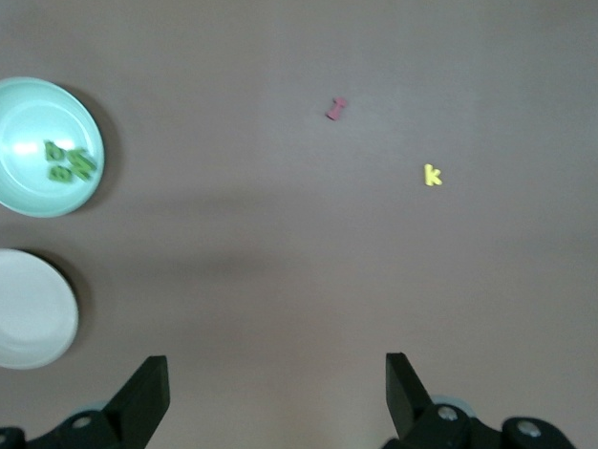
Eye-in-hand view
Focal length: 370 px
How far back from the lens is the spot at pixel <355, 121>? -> Close to 56.5 centimetres.
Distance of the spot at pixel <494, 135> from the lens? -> Its depth is about 56.9 centimetres.
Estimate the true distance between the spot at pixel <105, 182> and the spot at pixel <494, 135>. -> I'd say 61.2 centimetres.
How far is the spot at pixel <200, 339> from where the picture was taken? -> About 62.5 centimetres from the camera.
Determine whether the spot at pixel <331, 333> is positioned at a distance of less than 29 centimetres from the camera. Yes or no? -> no
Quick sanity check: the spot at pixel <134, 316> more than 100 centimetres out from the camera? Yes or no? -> no
